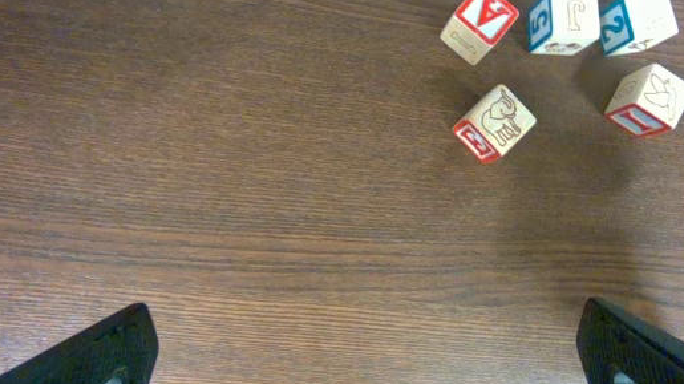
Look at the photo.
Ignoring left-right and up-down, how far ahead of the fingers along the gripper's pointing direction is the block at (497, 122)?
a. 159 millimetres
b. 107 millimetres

a.

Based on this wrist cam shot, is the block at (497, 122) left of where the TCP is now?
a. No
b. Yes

a.

